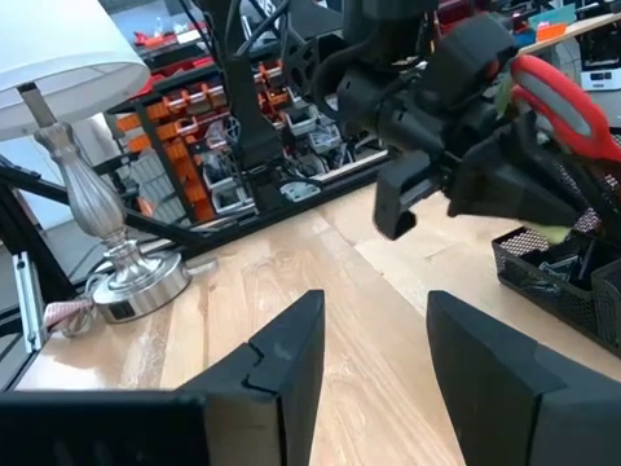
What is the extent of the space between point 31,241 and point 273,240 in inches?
14.63

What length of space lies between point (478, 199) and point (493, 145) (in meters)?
0.039

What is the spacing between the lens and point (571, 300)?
11.47 inches

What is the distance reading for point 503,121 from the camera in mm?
295

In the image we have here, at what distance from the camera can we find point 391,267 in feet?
1.503

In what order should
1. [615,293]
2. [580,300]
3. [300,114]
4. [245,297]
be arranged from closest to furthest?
[615,293], [580,300], [245,297], [300,114]

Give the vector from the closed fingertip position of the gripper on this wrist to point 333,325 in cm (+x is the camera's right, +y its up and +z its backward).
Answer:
(0.5, -6.7, -28.4)

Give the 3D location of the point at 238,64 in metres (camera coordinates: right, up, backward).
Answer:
(-0.095, 0.226, -0.569)

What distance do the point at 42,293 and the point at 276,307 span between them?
430mm

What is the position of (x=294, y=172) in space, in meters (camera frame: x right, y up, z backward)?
(-0.029, 0.111, -0.784)

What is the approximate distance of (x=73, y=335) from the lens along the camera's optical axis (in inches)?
22.85

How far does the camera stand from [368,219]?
0.603 metres

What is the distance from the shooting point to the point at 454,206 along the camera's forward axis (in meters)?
0.292

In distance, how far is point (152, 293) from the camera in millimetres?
562

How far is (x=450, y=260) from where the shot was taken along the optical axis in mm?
427

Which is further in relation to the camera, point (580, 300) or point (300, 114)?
point (300, 114)

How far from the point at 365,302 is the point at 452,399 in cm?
32.8

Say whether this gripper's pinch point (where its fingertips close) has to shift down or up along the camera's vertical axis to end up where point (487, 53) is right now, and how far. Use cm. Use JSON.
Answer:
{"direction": "up", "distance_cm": 13.3}

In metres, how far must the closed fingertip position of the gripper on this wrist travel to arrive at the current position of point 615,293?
0.223

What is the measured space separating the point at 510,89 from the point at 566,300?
16.0 centimetres

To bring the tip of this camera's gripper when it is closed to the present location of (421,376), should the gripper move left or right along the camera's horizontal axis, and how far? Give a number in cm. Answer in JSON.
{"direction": "right", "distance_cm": 6.3}

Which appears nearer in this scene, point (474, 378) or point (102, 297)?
point (474, 378)

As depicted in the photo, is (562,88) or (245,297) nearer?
(562,88)

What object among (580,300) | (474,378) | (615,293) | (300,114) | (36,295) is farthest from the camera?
(300,114)

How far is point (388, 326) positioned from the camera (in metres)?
0.361

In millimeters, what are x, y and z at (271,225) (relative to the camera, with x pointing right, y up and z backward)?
(-66, 12, -718)

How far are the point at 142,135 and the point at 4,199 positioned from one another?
2.136 m
